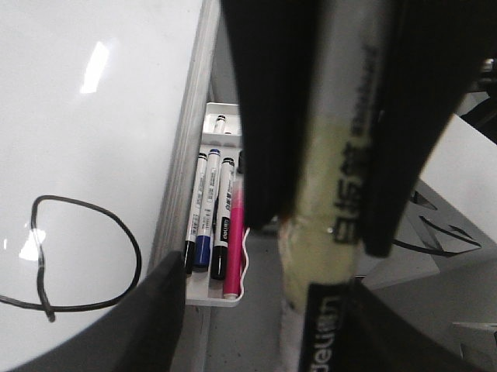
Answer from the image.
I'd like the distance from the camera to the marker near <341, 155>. ~7.5 centimetres
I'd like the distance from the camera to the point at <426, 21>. ~6.5 centimetres
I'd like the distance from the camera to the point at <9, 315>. ~16.1 centimetres
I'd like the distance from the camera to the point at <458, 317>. ~48.5 centimetres
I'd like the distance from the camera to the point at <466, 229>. ~43.2 centimetres
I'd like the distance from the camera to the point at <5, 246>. ~17.0 centimetres
